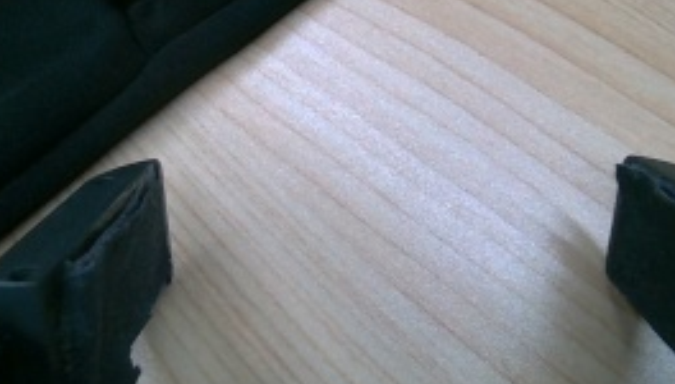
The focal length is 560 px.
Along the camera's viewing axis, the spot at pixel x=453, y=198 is 4.5 in out.
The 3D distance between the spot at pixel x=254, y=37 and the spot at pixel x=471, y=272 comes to 2.9 in.
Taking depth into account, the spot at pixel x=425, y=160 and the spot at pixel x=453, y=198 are 0.4 in apart.
